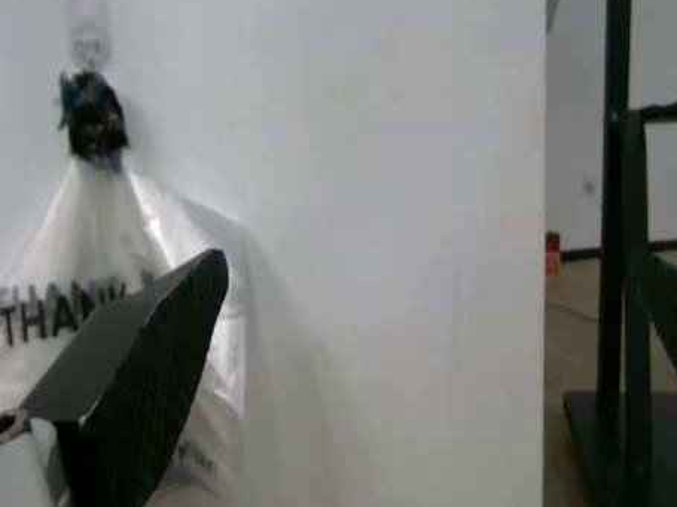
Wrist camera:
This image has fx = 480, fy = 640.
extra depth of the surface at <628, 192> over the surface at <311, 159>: 12.8in
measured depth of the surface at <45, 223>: 19.9in
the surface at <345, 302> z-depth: 22.2in
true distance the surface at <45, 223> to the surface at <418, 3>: 16.9in
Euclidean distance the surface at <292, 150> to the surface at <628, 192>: 26.9in
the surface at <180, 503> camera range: 21.6in
